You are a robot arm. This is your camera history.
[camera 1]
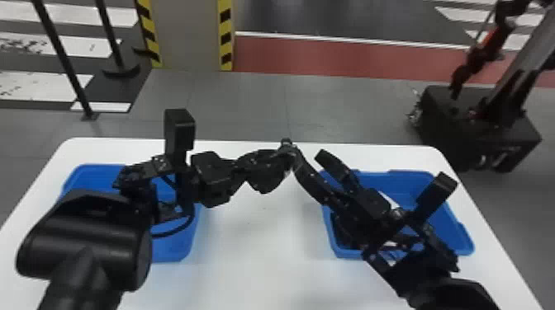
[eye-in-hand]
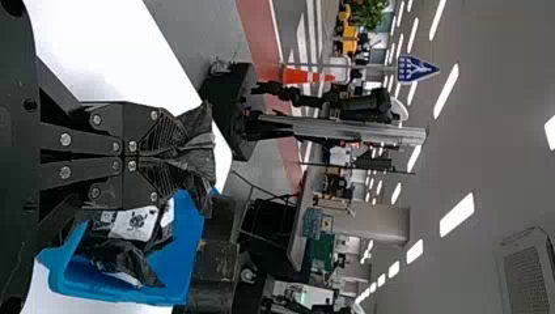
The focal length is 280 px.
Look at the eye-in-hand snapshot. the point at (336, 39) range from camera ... 8.34 m
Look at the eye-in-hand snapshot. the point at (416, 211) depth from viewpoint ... 5.96 m
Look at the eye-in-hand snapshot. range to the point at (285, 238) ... 2.71 m
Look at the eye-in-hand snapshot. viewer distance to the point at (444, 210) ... 4.45 m
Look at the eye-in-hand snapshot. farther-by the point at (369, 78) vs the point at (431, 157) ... 4.81 m
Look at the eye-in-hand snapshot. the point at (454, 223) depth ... 3.93 m
